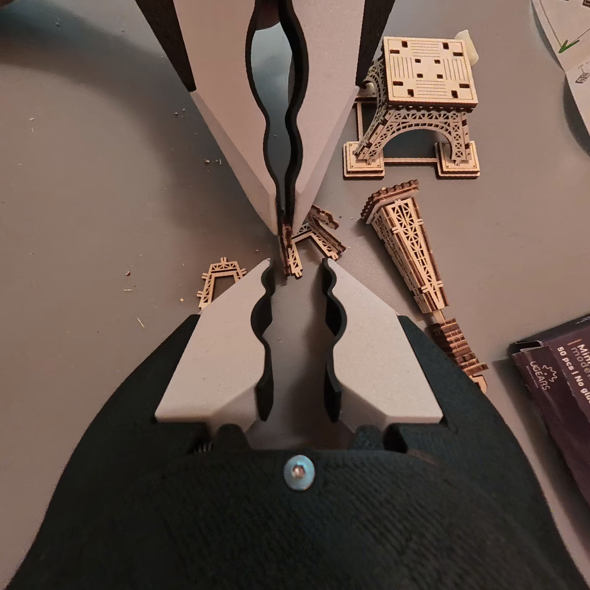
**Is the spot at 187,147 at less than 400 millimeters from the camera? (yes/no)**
Yes.

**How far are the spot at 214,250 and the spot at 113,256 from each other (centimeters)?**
6 centimeters.

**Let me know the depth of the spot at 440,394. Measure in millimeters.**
68 millimeters.

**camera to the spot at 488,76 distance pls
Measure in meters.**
0.18 meters.

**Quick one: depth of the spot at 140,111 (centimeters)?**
19 centimeters.

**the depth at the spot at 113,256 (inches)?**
6 inches.

